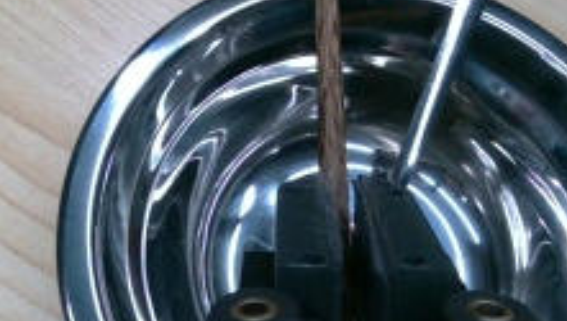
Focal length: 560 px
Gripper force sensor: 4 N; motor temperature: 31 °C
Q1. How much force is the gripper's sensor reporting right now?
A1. The gripper force sensor reads 4 N.

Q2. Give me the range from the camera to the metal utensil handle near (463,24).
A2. Around 5.7 inches

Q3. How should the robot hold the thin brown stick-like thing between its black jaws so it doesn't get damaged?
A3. Gently, without squeezing hard

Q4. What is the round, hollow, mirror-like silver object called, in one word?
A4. Bowl

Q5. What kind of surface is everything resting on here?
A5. A light wood-grain surface

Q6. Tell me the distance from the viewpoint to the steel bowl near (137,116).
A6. Around 5.0 inches

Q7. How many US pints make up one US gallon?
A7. Eight pints

